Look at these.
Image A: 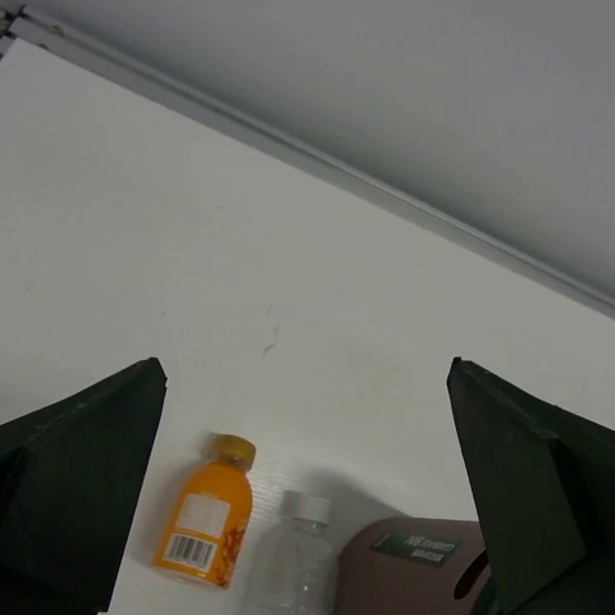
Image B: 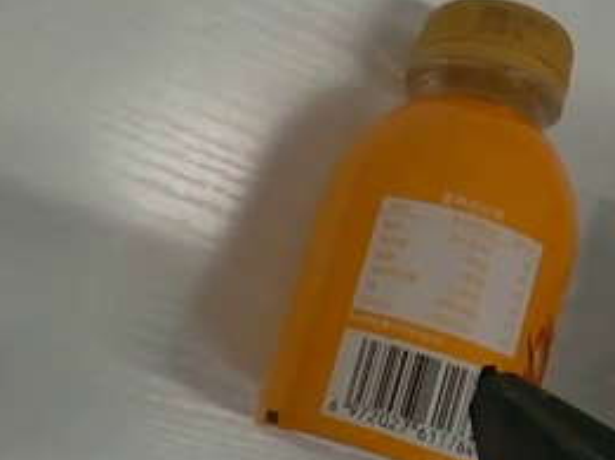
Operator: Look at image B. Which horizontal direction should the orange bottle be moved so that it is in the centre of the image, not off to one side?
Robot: left
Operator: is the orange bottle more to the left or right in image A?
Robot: left
